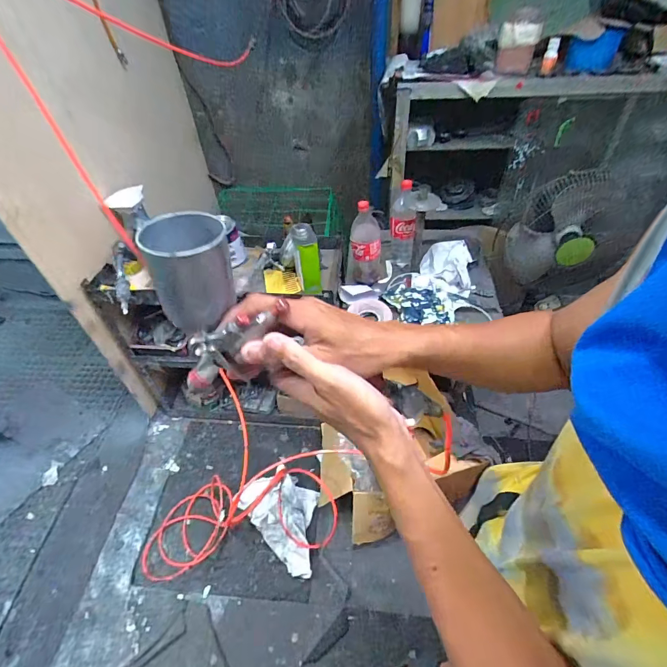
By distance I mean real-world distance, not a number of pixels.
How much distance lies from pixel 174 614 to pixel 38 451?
86.4 centimetres

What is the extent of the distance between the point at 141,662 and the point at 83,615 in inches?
9.53

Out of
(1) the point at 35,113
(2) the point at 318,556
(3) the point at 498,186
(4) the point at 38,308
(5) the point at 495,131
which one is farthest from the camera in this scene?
(4) the point at 38,308

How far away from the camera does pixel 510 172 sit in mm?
1360

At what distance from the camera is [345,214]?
5.763ft

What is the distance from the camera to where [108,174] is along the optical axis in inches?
63.07

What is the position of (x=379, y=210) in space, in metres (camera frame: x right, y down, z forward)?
(0.215, -0.569, 1.767)

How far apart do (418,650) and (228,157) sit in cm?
219.8

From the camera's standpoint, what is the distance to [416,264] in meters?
1.312

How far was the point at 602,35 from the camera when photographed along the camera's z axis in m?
1.155

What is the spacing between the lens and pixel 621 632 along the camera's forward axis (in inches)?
8.83

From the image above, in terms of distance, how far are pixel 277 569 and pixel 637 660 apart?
3.902 feet

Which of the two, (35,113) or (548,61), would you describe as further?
(548,61)

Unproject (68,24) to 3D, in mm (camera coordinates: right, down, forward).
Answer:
(-764, -891, 1099)

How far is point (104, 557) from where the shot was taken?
4.120ft

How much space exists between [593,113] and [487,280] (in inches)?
23.87

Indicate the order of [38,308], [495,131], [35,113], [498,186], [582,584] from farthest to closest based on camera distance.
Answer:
[38,308], [498,186], [495,131], [35,113], [582,584]

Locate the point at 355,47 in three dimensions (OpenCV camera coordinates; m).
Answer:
(0.096, -1.276, 1.701)

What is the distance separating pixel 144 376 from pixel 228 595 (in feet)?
2.562

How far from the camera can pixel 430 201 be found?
1.085m

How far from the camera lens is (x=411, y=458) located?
0.975 ft

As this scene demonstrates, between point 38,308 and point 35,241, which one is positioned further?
point 38,308

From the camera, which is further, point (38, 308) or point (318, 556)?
point (38, 308)
